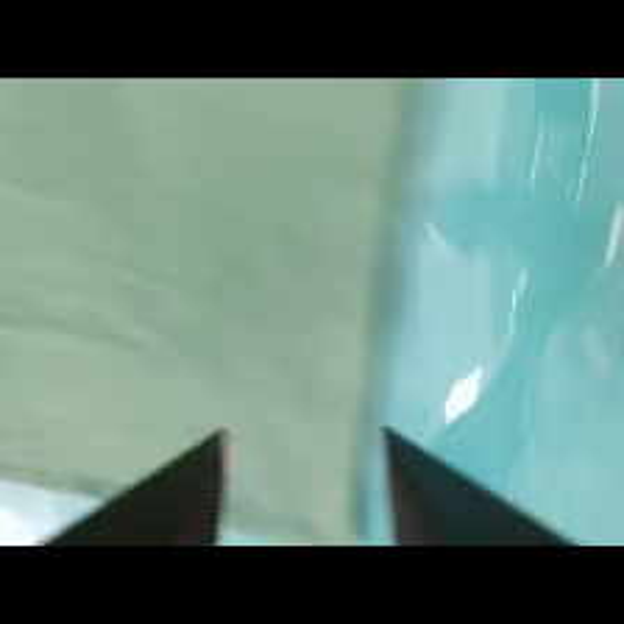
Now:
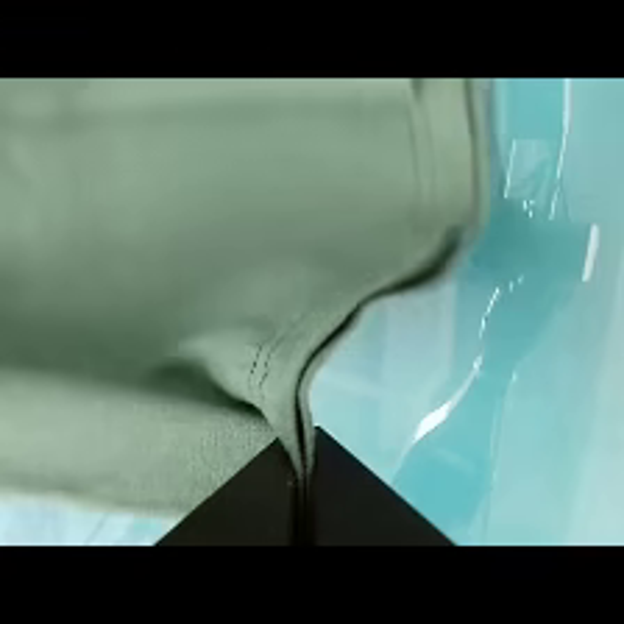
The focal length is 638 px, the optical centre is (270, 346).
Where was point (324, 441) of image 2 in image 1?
on the gripper
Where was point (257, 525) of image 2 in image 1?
on the gripper
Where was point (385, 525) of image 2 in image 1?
on the gripper
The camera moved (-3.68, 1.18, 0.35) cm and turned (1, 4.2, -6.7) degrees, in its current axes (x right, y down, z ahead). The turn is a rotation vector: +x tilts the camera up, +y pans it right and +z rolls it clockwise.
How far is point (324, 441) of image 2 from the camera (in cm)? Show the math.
Match in image 1: it moves with the camera, so can't triangulate
Depth by eye ≈ 15.7 cm
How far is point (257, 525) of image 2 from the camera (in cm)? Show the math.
Match in image 1: it moves with the camera, so can't triangulate
Depth by eye ≈ 11.2 cm
